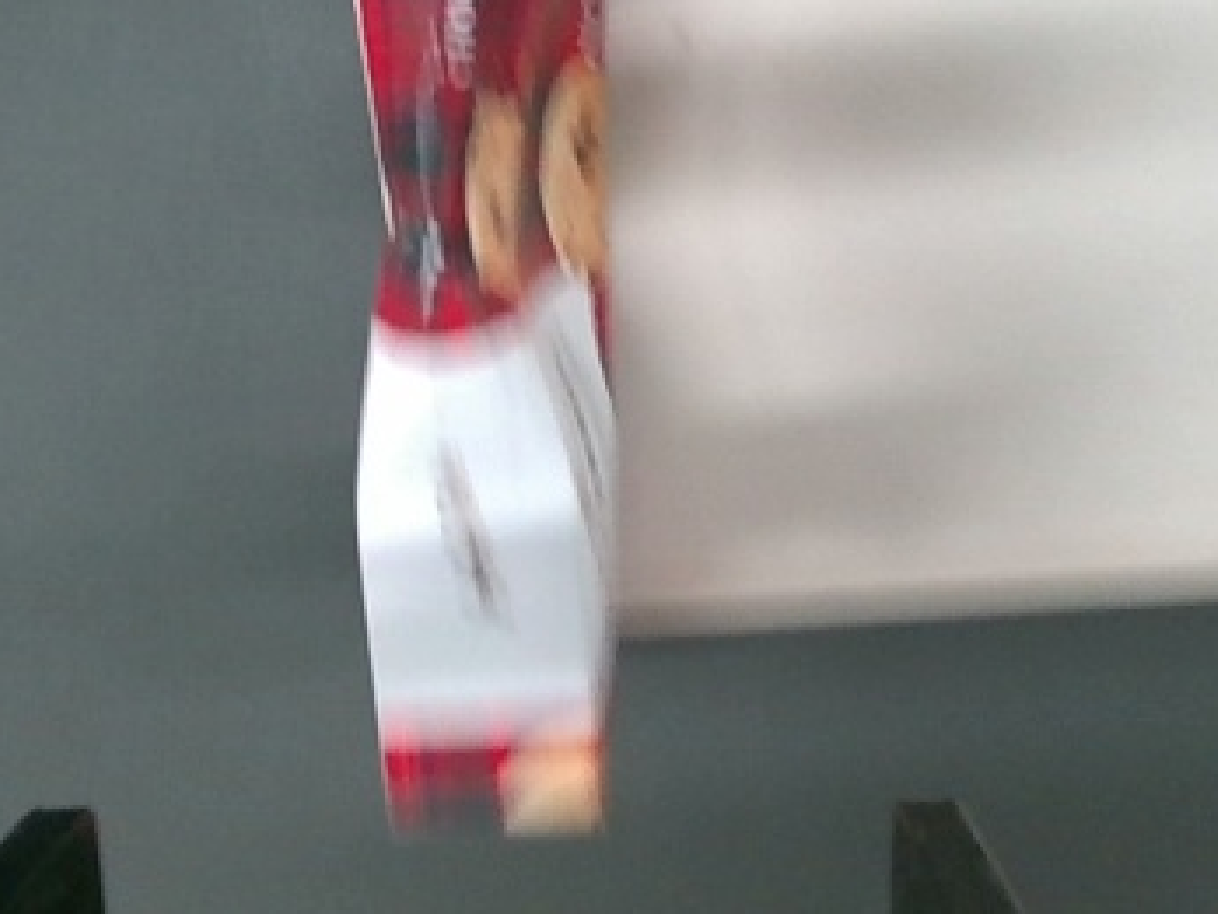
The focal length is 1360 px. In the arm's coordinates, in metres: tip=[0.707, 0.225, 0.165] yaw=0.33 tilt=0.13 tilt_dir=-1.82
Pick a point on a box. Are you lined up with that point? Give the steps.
Box: at (484, 218)
Where the gripper would land: (538, 590)
Gap right in the image ≈ -0.007 m
Gap up in the image ≈ 0.060 m
Image right, in the arm's axes = (cos(yaw), sin(yaw)) = (cos(0.33), sin(0.33)) = (0.946, 0.324)
Image up, in the arm's axes = (-sin(yaw), cos(yaw)) = (-0.324, 0.946)
Move = gap right × image right + gap up × image up = -0.007 × (0.946, 0.324) + 0.060 × (-0.324, 0.946) = (-0.026, 0.054) m
Goal = tip + move = (0.707, 0.225) + (-0.026, 0.054) = (0.681, 0.279) m
Length of the move = √((-0.026)² + 0.054²) = 0.060 m
Lined up (within 0.02 m)? 0.060 ≥ 0.02, so no
